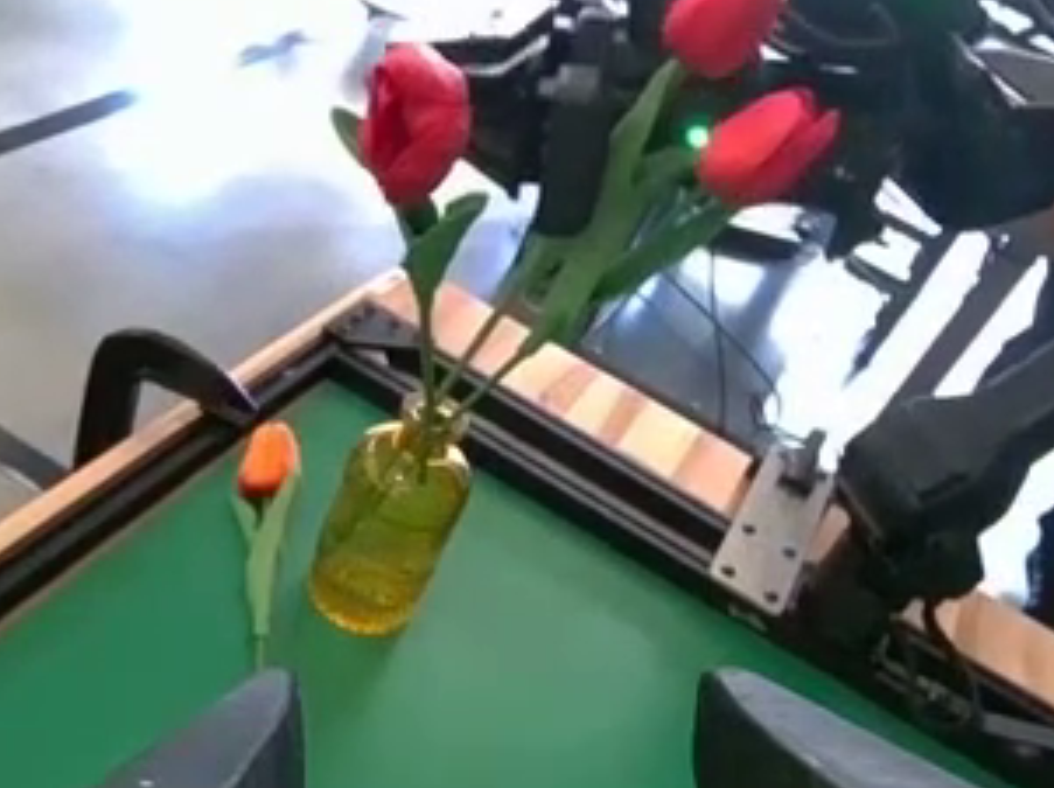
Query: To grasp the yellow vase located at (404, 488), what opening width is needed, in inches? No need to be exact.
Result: about 2 in
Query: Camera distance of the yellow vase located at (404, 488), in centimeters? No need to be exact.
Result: about 55 cm
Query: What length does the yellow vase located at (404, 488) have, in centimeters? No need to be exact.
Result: about 13 cm
